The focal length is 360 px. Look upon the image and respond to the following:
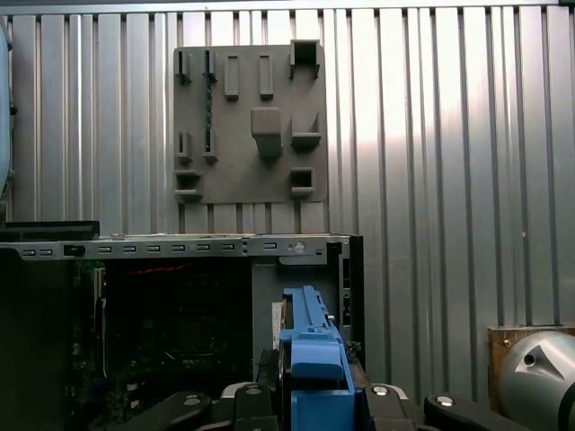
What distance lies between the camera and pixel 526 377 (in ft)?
1.43

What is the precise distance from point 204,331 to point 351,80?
0.39 metres

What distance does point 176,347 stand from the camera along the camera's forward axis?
0.46 meters

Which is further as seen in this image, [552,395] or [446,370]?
[446,370]

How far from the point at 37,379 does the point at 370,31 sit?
1.994 ft

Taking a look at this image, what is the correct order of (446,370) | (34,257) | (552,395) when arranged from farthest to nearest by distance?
(446,370)
(552,395)
(34,257)

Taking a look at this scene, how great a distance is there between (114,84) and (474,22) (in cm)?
51.2

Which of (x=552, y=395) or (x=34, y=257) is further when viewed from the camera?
(x=552, y=395)

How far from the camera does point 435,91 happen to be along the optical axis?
1.613ft

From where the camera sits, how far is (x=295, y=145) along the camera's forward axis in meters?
0.48

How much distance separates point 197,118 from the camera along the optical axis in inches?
18.86

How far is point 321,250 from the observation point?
31.7 centimetres

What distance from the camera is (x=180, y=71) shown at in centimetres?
46.3

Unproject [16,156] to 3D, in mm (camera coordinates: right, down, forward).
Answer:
(-374, -87, 486)

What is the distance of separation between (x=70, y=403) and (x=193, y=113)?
41.0 cm

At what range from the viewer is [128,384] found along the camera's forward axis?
17.48 inches

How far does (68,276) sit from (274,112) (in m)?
0.35

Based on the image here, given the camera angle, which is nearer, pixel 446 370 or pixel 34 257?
pixel 34 257

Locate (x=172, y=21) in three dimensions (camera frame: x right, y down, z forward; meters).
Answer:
(-0.161, -0.277, 0.492)

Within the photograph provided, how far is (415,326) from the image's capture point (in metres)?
0.48

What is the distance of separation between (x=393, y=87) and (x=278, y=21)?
18.5 centimetres

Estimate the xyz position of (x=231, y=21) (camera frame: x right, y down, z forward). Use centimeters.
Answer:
(-7.8, -27.7, 49.3)

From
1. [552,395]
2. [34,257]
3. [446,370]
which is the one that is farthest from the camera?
[446,370]
